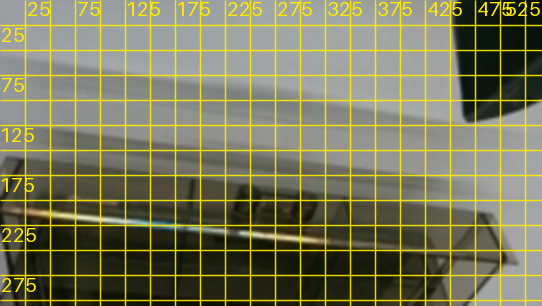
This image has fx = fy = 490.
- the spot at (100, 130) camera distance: 9.6 inches
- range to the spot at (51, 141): 9.7 inches
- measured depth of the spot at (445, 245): 8.9 inches
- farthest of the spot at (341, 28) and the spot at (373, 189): the spot at (373, 189)
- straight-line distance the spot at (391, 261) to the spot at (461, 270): 1.5 inches
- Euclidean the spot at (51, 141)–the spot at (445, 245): 7.8 inches
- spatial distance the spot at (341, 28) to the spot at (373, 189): 4.3 inches
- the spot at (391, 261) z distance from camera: 11.0 inches
